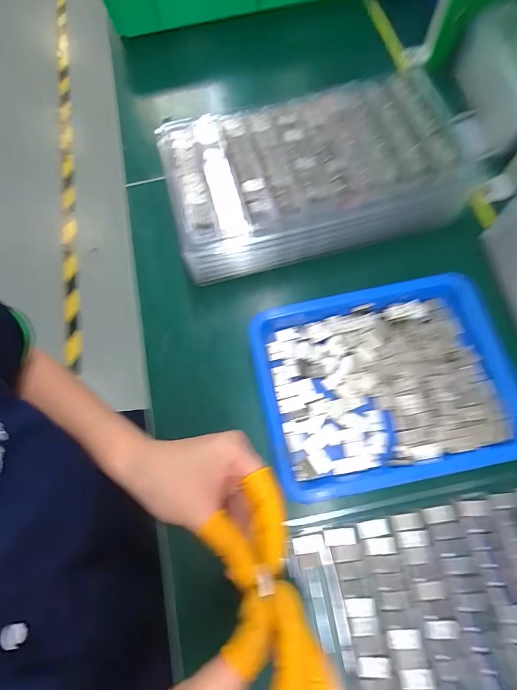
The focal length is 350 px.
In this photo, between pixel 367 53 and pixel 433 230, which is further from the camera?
pixel 367 53

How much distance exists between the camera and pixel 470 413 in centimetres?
31.1

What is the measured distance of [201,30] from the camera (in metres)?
0.538

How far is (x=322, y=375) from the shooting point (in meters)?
0.334

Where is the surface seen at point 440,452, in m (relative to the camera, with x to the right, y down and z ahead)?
(0.155, 0.092, 0.300)

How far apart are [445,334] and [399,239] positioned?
0.121 meters

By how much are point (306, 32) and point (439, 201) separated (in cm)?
35.6

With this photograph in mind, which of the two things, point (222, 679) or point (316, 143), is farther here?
point (316, 143)

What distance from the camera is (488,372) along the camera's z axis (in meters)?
0.322

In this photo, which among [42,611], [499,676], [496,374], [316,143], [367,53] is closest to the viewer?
[42,611]

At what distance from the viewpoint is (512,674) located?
25.5 cm

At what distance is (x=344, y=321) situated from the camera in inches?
13.70

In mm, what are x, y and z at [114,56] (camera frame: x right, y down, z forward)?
(-224, -448, 548)

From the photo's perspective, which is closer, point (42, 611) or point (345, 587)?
point (42, 611)

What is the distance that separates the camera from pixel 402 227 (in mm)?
370

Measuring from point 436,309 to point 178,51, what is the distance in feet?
1.781

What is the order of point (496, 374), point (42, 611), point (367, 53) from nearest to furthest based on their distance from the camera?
1. point (42, 611)
2. point (496, 374)
3. point (367, 53)

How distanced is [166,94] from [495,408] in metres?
0.598

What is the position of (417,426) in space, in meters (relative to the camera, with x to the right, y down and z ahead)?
(0.141, 0.072, 0.313)

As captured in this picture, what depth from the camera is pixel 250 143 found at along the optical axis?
1.185 ft

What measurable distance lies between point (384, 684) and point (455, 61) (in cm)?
70.5

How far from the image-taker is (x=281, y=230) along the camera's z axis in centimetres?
33.1

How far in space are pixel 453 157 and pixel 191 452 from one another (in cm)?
36.3
